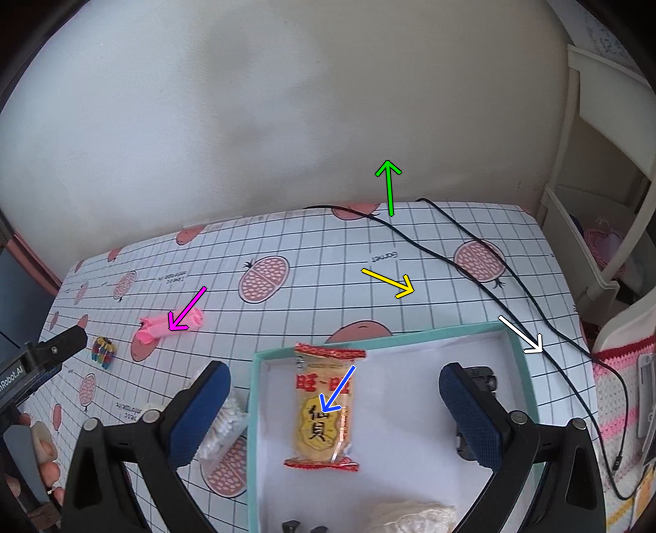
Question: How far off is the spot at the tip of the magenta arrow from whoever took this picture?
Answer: 26.5 cm

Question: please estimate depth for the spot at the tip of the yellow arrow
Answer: 25.2 cm

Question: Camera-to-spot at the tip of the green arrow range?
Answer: 35.8 cm

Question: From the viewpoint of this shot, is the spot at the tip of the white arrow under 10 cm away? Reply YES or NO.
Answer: NO

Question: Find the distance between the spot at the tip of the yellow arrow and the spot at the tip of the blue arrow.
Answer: 14.9 cm

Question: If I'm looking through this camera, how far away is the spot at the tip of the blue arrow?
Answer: 16.7 cm

